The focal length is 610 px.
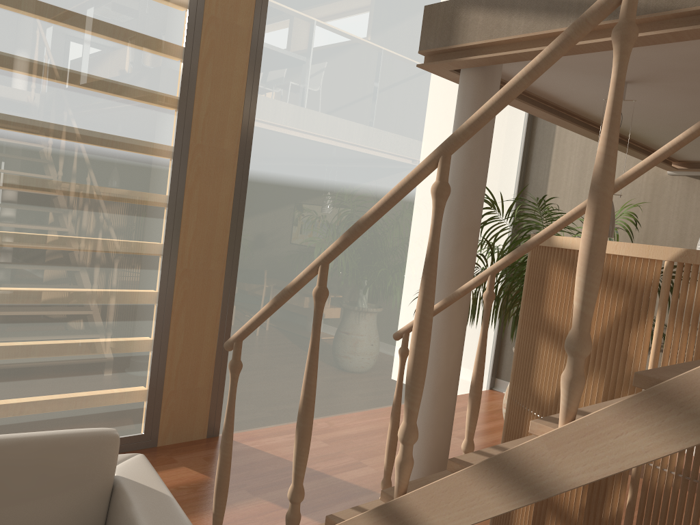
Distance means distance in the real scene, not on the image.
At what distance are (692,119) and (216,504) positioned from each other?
347cm

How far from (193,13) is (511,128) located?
362 cm

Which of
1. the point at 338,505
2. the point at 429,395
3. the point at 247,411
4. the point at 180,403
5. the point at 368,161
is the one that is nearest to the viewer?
the point at 429,395

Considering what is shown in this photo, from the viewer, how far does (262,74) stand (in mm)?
4115

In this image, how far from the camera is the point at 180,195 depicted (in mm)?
3802

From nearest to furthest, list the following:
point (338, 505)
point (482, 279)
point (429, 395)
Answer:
1. point (482, 279)
2. point (429, 395)
3. point (338, 505)

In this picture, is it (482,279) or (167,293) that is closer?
(482,279)

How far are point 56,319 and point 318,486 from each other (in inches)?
70.8

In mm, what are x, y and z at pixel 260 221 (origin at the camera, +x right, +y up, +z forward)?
(-626, 290, 4256)

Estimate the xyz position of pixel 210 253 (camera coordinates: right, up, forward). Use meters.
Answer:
(-0.92, 0.06, 4.00)

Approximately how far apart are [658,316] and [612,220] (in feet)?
3.48

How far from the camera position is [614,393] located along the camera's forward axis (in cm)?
230

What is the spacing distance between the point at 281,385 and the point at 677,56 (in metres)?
3.30

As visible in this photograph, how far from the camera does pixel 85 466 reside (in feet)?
6.85

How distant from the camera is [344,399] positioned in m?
5.06

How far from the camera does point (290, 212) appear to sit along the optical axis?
4.43 meters

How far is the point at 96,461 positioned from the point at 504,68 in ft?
8.52

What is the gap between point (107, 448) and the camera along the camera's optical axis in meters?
2.14

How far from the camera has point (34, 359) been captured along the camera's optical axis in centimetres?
335

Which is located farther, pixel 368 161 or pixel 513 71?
pixel 368 161

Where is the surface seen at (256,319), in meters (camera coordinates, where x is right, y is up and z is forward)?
(-0.32, -0.20, 2.10)

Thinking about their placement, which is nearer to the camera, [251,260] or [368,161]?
[251,260]

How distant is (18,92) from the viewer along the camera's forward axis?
3.12 m
